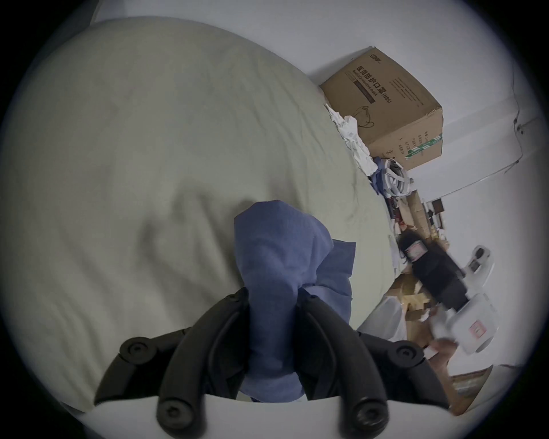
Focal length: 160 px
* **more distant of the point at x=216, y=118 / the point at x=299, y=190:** The point at x=299, y=190.
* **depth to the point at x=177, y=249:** 0.137 m.
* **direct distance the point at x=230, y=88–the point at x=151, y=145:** 0.217 m.
